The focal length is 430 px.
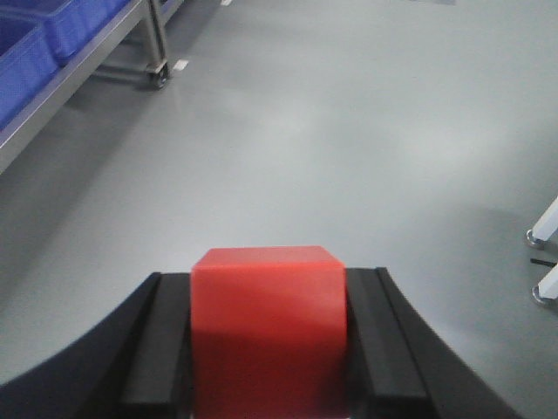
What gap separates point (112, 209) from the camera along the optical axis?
141.6cm

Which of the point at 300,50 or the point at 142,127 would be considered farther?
the point at 300,50

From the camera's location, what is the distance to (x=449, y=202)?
1445 millimetres

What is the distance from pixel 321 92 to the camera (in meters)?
1.82

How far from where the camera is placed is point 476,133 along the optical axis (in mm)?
1649

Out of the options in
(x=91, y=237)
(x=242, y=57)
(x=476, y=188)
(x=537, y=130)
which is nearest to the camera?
(x=91, y=237)

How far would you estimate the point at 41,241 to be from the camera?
1.33m

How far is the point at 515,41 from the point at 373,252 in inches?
55.57

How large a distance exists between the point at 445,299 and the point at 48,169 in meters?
1.37

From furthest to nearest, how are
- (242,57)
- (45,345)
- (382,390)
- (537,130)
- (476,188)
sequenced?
(242,57) > (537,130) > (476,188) > (45,345) > (382,390)

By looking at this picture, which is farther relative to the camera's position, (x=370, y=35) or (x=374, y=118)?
(x=370, y=35)

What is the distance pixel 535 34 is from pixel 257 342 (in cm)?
248.0

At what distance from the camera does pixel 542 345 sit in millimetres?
1151

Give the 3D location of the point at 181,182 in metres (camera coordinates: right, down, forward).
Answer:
(-0.304, -0.027, 1.495)

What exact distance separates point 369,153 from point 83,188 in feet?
3.34

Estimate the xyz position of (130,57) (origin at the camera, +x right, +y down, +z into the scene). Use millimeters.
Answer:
(-636, -611, 1980)

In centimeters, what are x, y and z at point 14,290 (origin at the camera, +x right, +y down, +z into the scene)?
(-72.4, 28.3, 123.0)

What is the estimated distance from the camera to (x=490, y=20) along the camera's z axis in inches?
84.56

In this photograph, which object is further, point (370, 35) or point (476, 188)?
point (370, 35)

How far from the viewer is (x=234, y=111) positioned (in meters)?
1.74

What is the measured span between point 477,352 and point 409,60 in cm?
129.5

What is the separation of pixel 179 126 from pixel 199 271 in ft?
5.41

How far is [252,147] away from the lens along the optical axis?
161.1cm
